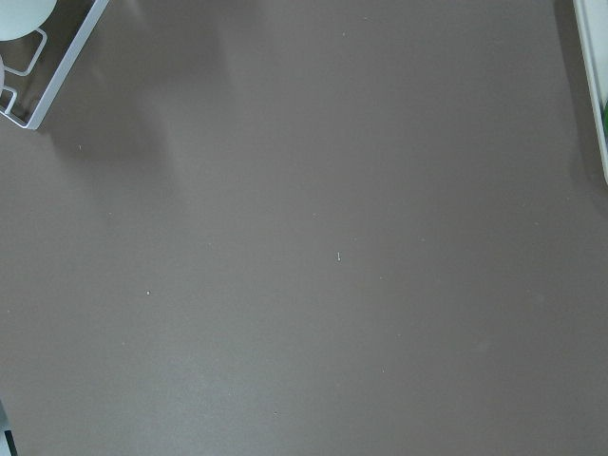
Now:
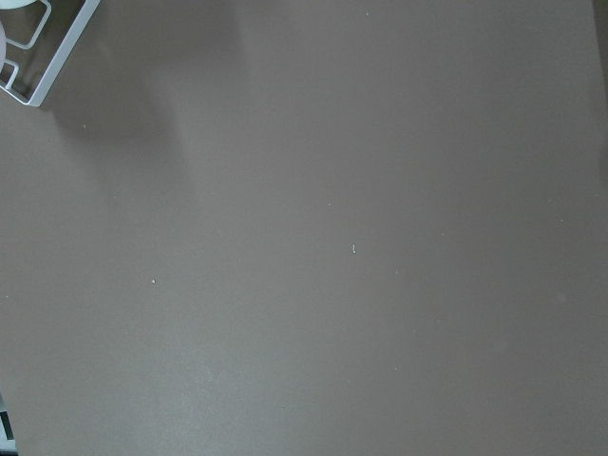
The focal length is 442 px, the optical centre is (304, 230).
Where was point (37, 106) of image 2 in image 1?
[34, 129]
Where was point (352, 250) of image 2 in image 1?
[337, 257]
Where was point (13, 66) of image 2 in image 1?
[12, 92]
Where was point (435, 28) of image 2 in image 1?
[408, 45]
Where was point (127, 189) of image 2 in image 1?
[121, 205]
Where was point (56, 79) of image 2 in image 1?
[52, 103]
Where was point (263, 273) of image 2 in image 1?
[253, 282]
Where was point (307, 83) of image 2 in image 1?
[289, 100]
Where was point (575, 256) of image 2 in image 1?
[550, 257]
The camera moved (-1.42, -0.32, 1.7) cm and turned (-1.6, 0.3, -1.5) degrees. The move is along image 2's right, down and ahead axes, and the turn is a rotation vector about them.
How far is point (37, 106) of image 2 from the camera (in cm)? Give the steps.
In image 1: (34, 129)
Lens distortion: small
Without the rotation = (34, 129) rotated by (1.6, -0.3, 1.5) degrees = (32, 108)
Disparity in x = 32 - 37 = -5 px, too small to triangulate
Estimated depth ≈ 38.6 cm
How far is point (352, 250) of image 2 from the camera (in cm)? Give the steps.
In image 1: (337, 257)
Lens distortion: small
Without the rotation = (337, 257) rotated by (1.6, -0.3, 1.5) degrees = (334, 245)
Disparity in x = 334 - 352 = -18 px
Pixels from centre = 334 - 304 = 30 px
Depth = (focal length * move right - pixels from centre * move ahead) / disparity = (442 * (-1.42) - 30 * 1.7) / (-18) = (-627.64 - 51) / (-18) = -678.64 / (-18) = 37.7 cm
